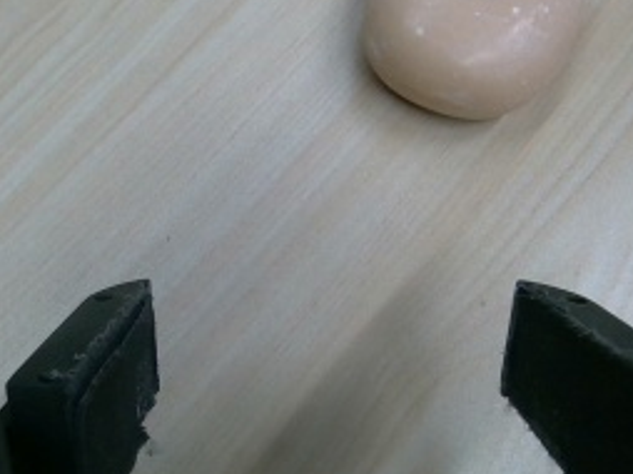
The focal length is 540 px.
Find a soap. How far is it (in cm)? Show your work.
Position in the image: (469, 43)
Opposite edges: (365, 51), (571, 51)
Size in pixels = 571 - 365 = 206 px
True size ≈ 5.3 cm
Depth = focal length · true size / size in pixels = 540 · 5.3 / 206 = 13.9 cm
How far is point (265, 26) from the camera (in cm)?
16.0
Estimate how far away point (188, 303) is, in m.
0.140
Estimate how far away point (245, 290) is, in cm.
14.1
